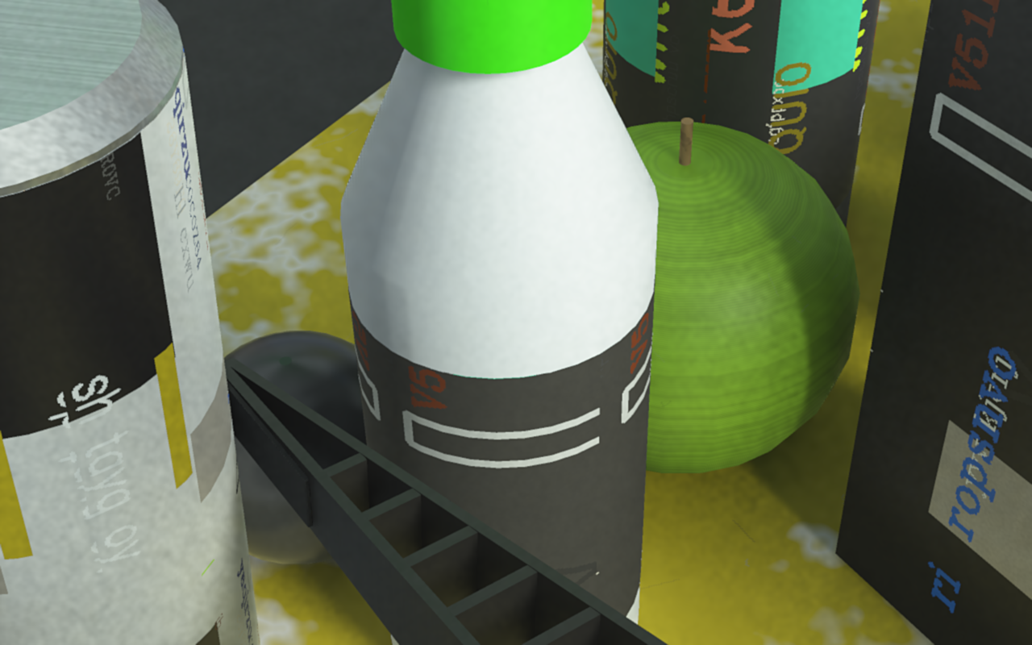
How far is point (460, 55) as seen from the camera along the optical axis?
0.732 feet

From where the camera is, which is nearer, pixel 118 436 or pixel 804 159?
pixel 118 436

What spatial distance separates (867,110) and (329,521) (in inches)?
12.08

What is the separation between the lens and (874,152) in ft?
1.483

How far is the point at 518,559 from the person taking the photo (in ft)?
0.633

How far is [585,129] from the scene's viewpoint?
0.236 meters

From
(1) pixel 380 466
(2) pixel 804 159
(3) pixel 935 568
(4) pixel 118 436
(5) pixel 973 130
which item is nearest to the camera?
(4) pixel 118 436

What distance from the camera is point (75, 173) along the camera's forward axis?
16.0cm

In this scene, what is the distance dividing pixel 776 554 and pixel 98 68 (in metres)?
0.215

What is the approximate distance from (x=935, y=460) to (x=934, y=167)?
6.2 centimetres

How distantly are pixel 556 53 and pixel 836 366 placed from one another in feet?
0.429

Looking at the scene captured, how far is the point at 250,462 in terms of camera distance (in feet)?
1.010

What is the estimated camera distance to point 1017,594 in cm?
28.9

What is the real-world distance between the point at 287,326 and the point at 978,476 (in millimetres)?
185

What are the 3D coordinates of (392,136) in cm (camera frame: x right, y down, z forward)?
(-1.9, -2.9, 23.9)

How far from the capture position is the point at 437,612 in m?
0.186

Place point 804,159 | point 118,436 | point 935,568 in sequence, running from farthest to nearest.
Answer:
point 804,159 → point 935,568 → point 118,436

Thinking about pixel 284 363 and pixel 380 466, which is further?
pixel 284 363

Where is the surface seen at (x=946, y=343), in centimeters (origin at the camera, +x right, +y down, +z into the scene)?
(7.7, 0.4, 27.9)

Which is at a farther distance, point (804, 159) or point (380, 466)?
point (804, 159)

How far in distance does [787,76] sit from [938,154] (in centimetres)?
11.1

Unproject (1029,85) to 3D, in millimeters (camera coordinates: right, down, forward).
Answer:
(79, -36, 238)

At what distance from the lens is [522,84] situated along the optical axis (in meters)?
0.229
